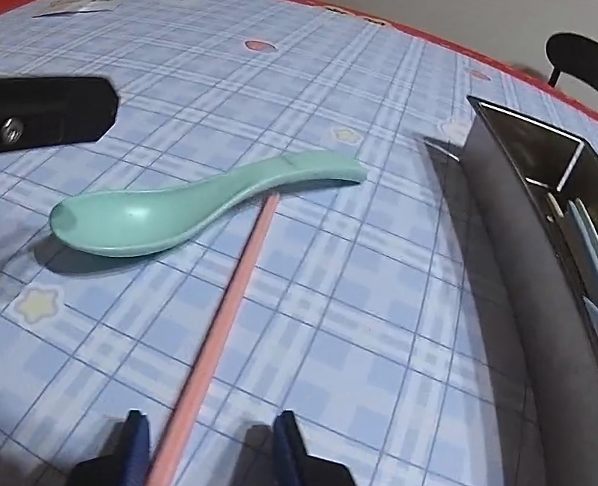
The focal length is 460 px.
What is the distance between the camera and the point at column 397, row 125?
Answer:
29 centimetres
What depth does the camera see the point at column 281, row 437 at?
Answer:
11 centimetres
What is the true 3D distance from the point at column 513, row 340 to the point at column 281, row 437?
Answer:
12 centimetres
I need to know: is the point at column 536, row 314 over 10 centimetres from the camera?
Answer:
Yes
